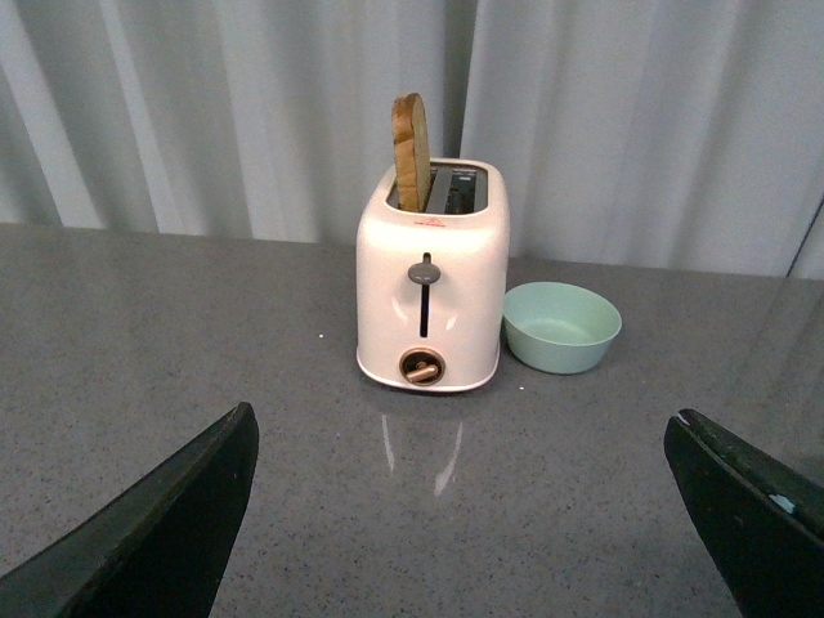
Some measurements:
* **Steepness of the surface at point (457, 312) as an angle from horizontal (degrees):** 90°
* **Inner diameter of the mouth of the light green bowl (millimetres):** 122 mm
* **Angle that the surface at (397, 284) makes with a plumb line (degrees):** 0°
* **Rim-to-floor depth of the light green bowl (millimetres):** 43 mm
